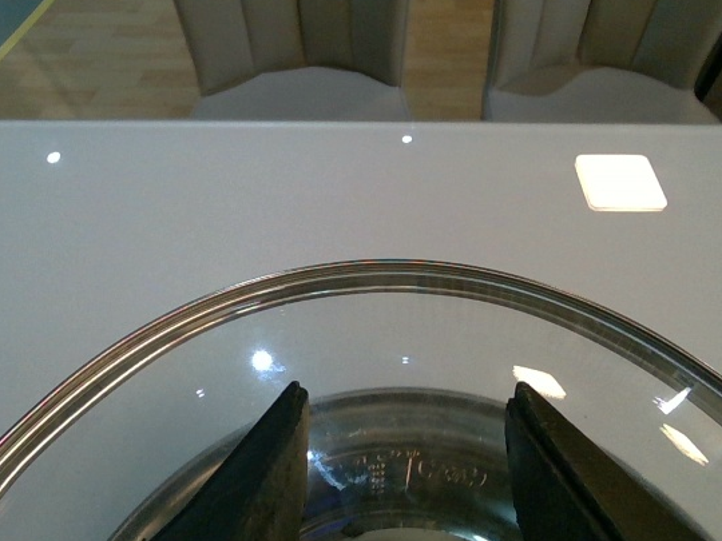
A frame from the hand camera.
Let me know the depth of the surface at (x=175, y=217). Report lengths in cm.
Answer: 49.2 cm.
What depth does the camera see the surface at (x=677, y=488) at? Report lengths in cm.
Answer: 14.8 cm.
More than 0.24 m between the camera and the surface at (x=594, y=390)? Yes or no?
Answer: No.
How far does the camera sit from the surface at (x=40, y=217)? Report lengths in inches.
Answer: 19.6 in.
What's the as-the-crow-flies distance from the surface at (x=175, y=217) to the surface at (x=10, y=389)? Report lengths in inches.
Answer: 7.7 in.
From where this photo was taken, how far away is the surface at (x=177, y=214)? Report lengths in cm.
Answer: 49.5 cm.
